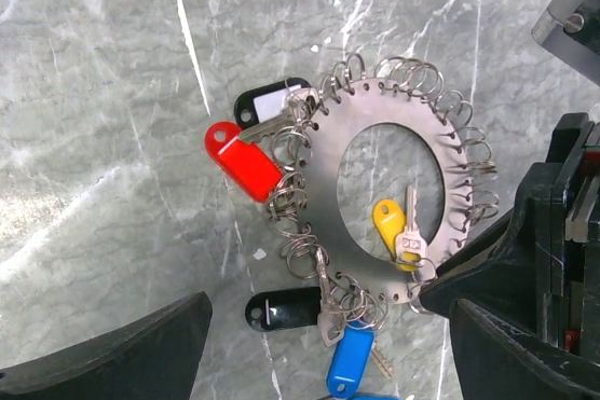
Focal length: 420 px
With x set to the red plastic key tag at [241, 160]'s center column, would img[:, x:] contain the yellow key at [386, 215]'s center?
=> yes
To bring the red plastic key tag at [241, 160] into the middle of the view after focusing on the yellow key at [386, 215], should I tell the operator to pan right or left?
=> left
